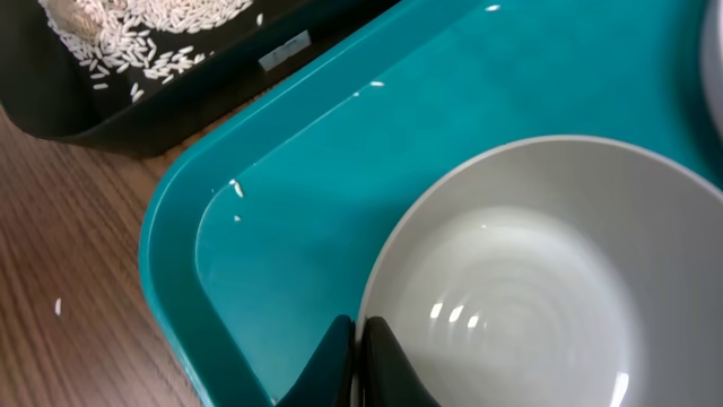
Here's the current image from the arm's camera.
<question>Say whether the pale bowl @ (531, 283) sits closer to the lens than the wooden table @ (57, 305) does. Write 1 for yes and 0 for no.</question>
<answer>1</answer>
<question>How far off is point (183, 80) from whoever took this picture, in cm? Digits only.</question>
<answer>12.5</answer>
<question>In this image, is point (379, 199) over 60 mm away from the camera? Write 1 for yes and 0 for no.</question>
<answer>1</answer>
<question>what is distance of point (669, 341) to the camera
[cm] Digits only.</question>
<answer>11.1</answer>
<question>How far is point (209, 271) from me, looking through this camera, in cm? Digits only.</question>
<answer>15.0</answer>
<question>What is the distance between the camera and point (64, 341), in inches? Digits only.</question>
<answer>6.0</answer>
